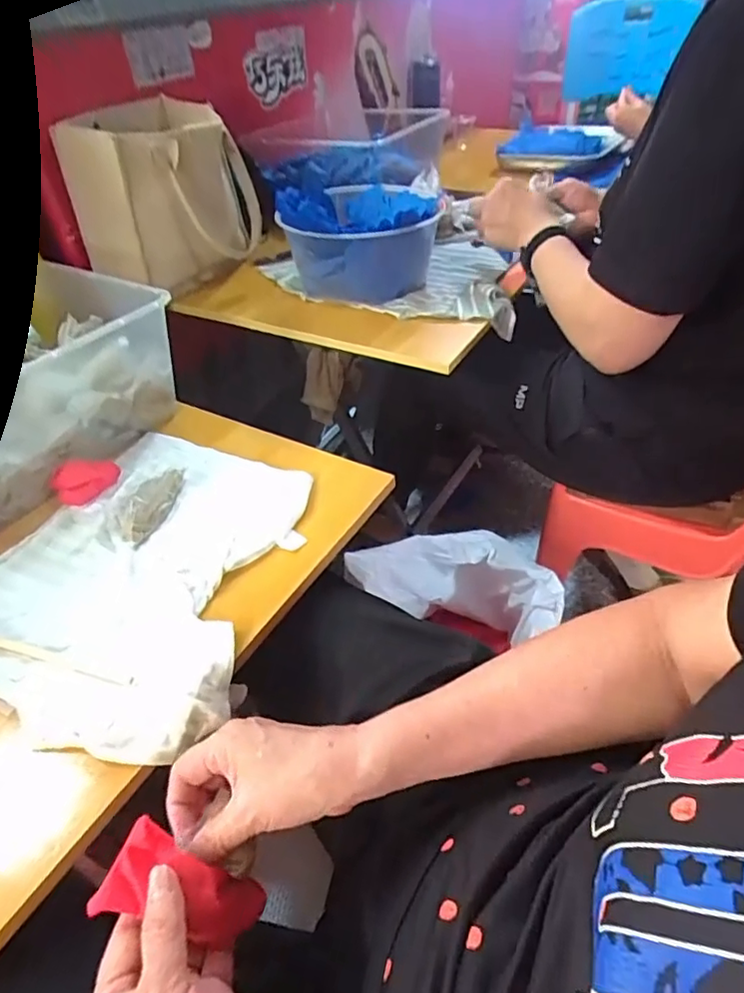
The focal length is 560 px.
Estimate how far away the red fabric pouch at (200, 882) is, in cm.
31.7
